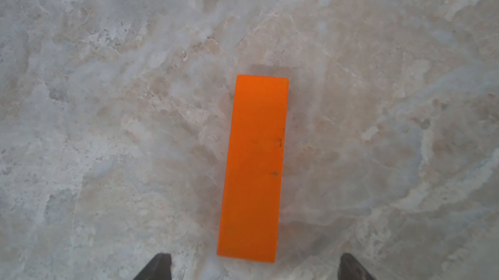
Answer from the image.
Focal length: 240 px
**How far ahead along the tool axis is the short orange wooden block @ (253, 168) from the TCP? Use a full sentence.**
The forward distance from the fingertips along the gripper's axis to the short orange wooden block @ (253, 168) is 1.7 in.

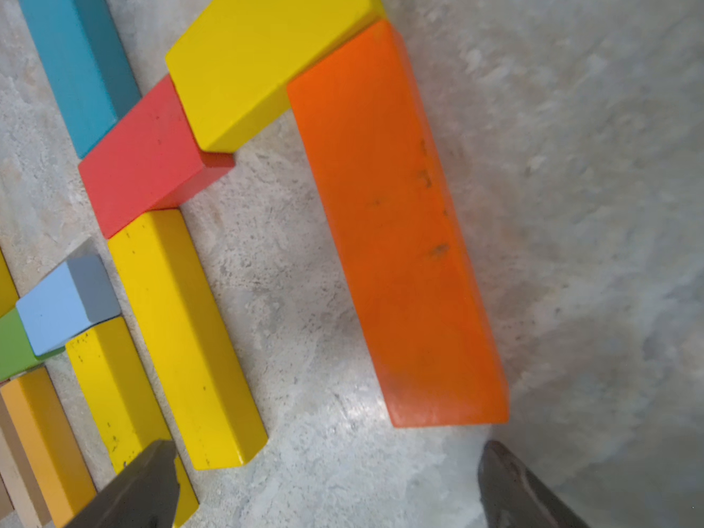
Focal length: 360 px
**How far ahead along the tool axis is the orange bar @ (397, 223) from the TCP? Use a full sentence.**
The forward distance from the fingertips along the gripper's axis to the orange bar @ (397, 223) is 0.6 in.

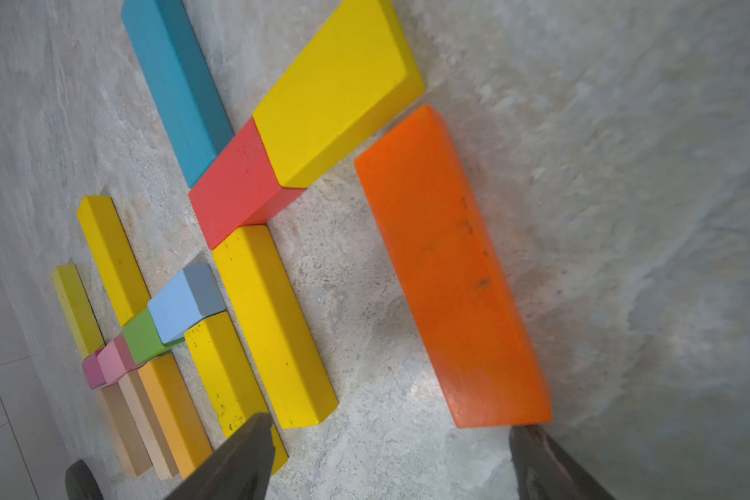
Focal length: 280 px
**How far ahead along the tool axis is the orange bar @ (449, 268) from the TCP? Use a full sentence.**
The forward distance from the fingertips along the gripper's axis to the orange bar @ (449, 268) is 0.4 in.

